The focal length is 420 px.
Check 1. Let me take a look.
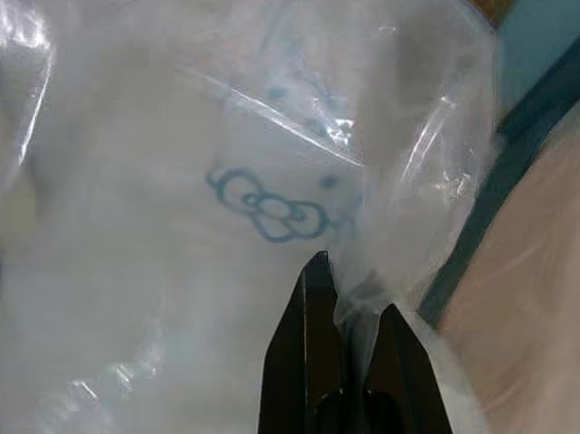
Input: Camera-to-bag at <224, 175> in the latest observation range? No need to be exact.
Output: 17cm
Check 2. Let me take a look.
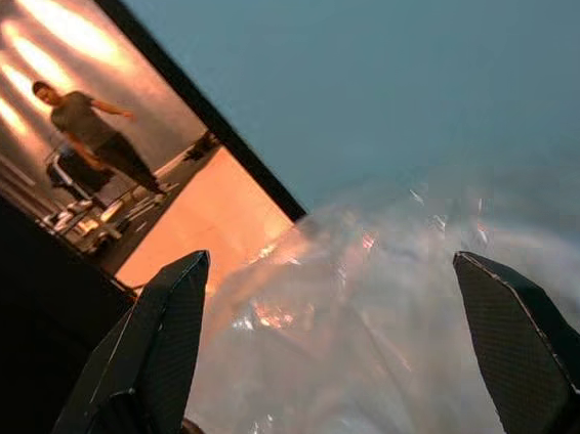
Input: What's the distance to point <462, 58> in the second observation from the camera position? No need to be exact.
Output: 30cm
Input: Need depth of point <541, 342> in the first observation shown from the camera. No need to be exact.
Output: 42cm
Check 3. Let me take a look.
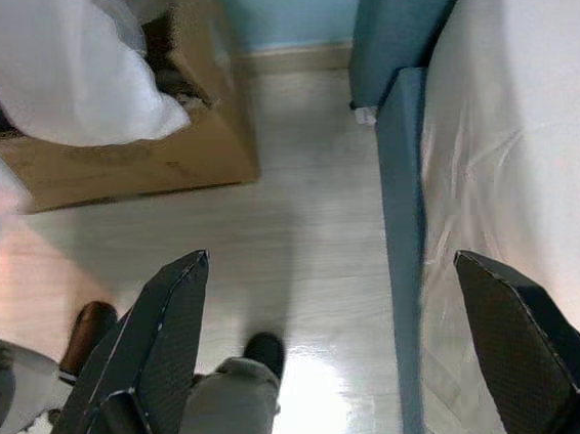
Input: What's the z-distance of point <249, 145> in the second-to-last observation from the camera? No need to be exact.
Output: 42cm
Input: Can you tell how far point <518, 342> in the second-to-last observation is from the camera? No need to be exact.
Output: 8cm
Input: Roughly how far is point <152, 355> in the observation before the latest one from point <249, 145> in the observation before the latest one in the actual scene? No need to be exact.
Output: 36cm
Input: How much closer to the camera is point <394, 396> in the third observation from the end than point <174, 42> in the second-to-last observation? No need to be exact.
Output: 32cm
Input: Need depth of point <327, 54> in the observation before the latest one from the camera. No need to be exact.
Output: 33cm
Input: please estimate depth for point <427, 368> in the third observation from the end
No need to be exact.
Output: 7cm
